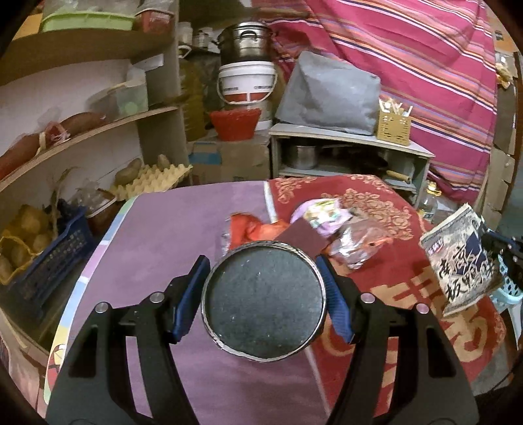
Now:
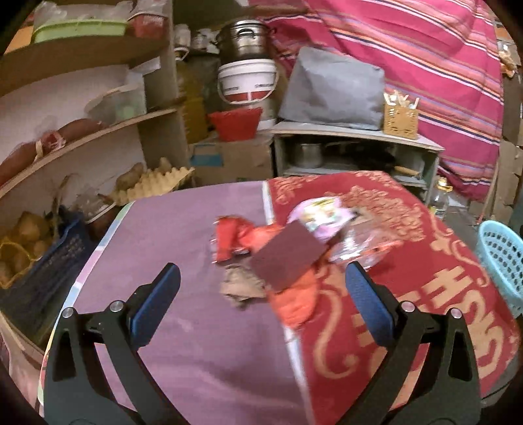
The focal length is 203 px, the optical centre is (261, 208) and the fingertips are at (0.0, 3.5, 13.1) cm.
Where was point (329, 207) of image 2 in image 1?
[331, 207]
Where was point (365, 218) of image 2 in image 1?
[360, 218]
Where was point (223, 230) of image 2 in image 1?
[236, 226]
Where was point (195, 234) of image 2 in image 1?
[204, 229]
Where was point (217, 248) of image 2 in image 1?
[229, 242]
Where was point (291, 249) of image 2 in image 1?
[298, 244]
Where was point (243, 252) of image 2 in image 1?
[252, 246]
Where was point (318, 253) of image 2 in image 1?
[321, 247]
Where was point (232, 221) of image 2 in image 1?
[243, 217]
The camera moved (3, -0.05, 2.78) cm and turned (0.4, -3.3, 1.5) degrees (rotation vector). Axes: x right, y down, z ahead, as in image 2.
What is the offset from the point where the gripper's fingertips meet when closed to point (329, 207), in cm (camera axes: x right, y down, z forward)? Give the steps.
Match in image 1: (331, 207)
Lens distortion: small
With the camera's turn undone = (331, 207) rotated by (-0.4, 3.3, -1.5) degrees = (344, 206)
Shift in x = 344 - 329 = 15 px
Pixels from centre = 344 - 261 = 83 px
Depth = (focal length * move right - pixels from centre * move ahead) / shift = (203 * 3 - 83 * 2.78) / 15 = (609 - 230.74) / 15 = 378.26 / 15 = 25.2 cm
Right of the camera ≈ 8.9 cm
Down from the camera ≈ -0.1 cm
Offset = (right, down, depth) - fingertips = (8.9, -0.1, 25.2) - (0.0, 3.5, 13.1) = (8.9, -3.6, 12.1) cm
Is that point where the fingertips would close? no
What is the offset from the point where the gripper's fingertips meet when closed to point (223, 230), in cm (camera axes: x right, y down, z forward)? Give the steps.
Match in image 1: (236, 226)
Lens distortion: small
With the camera's turn undone = (236, 226) rotated by (-0.4, 3.3, -1.5) degrees = (248, 228)
Shift in x = 248 - 223 = 25 px
Pixels from centre = 248 - 261 = -13 px
Depth = (focal length * move right - pixels from centre * move ahead) / shift = (203 * 3 - (-13) * 2.78) / 25 = (609 - (-36.14)) / 25 = 645.14 / 25 = 25.8 cm
Right of the camera = (x - centre x) * depth / focal length = (223 - 261) * 25.8 / 203 = -4.8 cm
Down from the camera = (y - centre y) * depth / focal length = (230 - 208) * 25.8 / 203 = 2.8 cm
Offset = (right, down, depth) - fingertips = (-4.8, 2.8, 25.8) - (0.0, 3.5, 13.1) = (-4.8, -0.7, 12.7) cm
Is that point where the fingertips would close? no
